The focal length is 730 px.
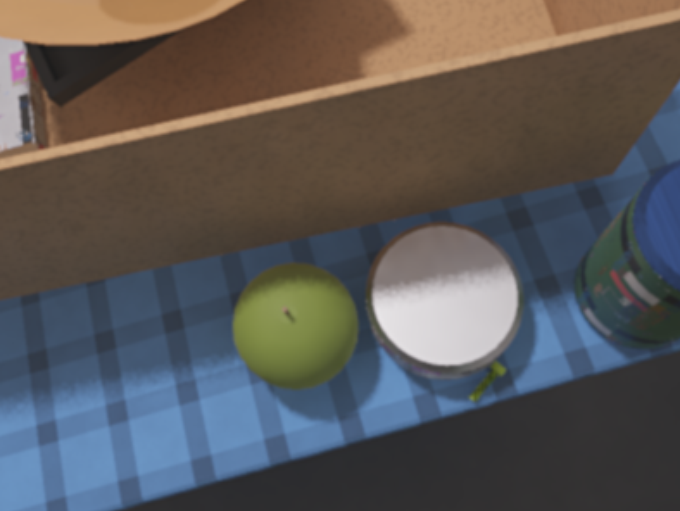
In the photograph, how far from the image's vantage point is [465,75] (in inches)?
11.77

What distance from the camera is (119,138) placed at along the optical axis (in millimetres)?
295

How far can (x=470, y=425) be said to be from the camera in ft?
3.77

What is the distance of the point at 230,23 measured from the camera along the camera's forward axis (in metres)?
0.50

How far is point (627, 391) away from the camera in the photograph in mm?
1148

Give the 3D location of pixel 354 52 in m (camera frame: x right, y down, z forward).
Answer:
(0.010, -0.138, 0.488)

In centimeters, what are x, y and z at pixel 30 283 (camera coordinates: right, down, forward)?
(-19.2, 1.8, 44.0)

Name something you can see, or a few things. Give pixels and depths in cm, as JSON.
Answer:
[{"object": "can", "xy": [444, 301], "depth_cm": 40.4}]

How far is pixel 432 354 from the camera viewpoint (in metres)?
0.40

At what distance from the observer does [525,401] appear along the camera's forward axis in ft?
3.78

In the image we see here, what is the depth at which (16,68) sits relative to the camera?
483mm
